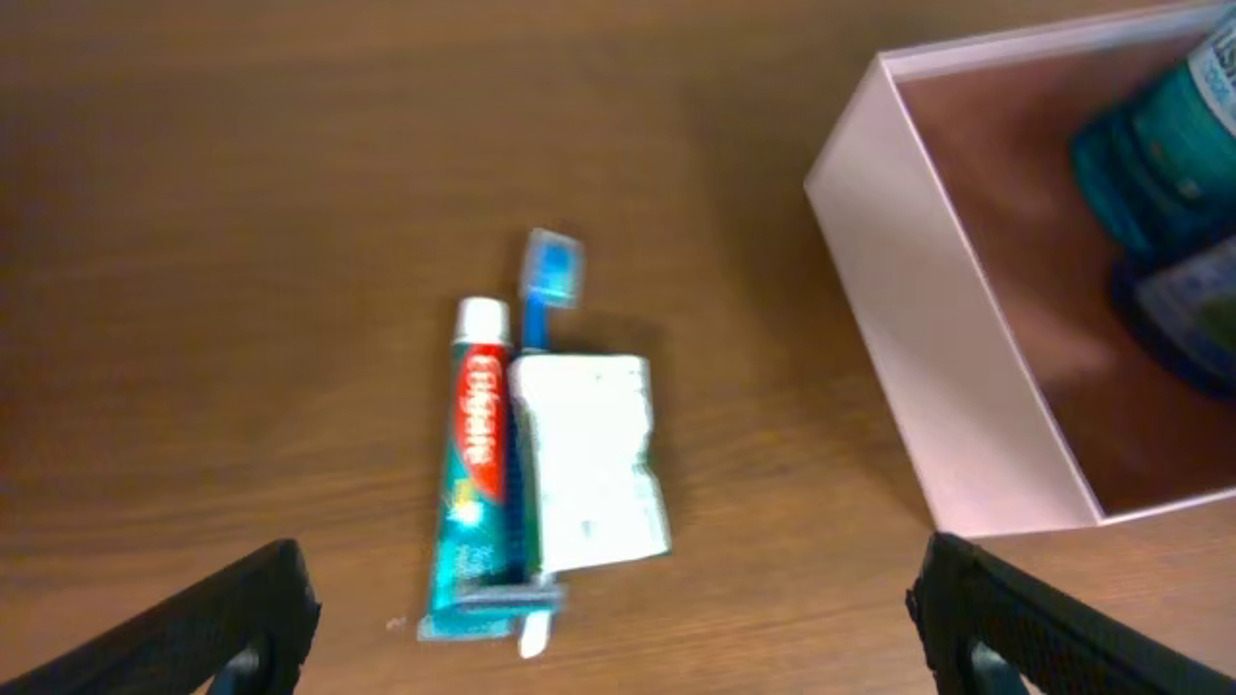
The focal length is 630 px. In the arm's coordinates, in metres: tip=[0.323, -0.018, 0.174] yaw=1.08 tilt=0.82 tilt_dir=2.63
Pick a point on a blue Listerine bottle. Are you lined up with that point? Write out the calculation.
Blue Listerine bottle: pixel (1155, 147)
Spot straight below the gripper: (606, 580)
Offset right in the picture ≈ 0.261 m
Offset up in the picture ≈ 0.199 m
Picture right, in the arm's axes = (cos(yaw), sin(yaw)) = (cos(1.08), sin(1.08)) = (0.471, 0.882)
Picture up, in the arm's axes = (-sin(yaw), cos(yaw)) = (-0.882, 0.471)
Move = offset right × picture right + offset up × picture up = 0.261 × (0.471, 0.882) + 0.199 × (-0.882, 0.471) = (-0.053, 0.324) m
Goal = tip + move = (0.323, -0.018) + (-0.053, 0.324) = (0.270, 0.306) m
Distance to move = √((-0.053)² + 0.324²) = 0.328 m
Lined up (within 0.02 m)? 0.328 ≥ 0.02, so no
